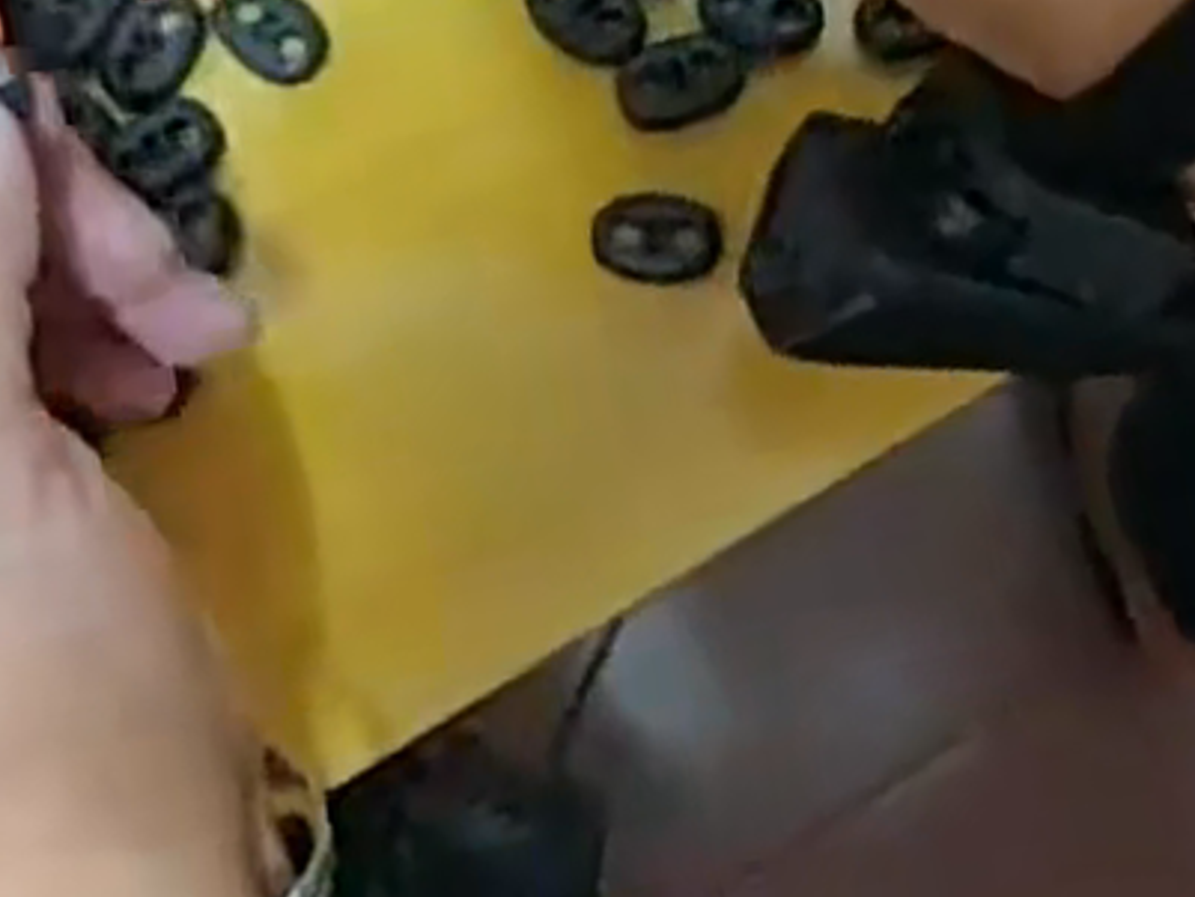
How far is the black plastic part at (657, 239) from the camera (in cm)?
35.5
